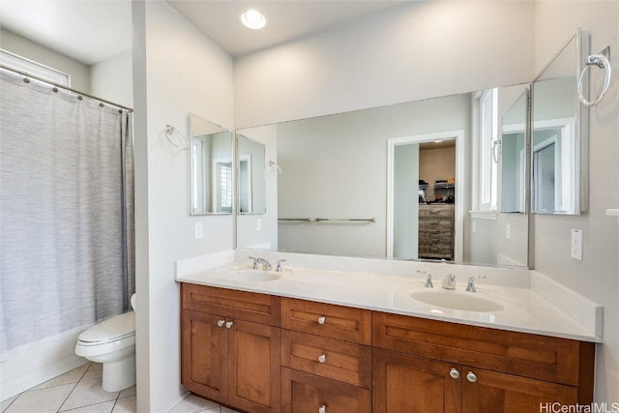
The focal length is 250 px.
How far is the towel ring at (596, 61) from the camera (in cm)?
82.4
